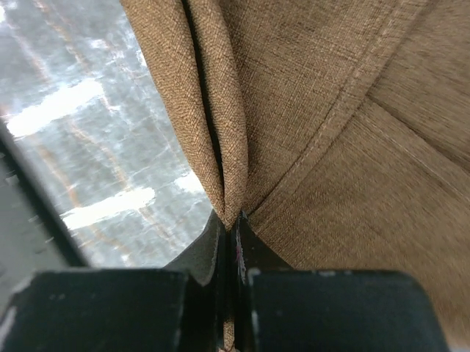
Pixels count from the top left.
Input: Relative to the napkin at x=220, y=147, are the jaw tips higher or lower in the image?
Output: lower
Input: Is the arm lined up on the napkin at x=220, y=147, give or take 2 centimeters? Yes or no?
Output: no
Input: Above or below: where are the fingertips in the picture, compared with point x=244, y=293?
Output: above
